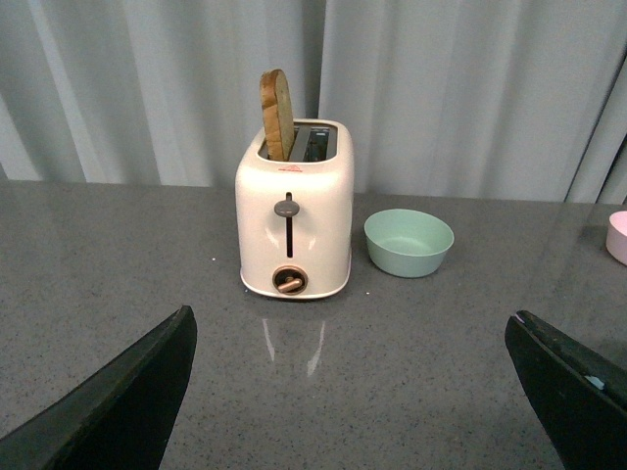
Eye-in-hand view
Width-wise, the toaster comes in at 12.3 centimeters.
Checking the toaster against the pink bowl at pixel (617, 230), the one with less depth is the toaster.
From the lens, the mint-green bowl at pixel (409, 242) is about 57.8 centimeters away.
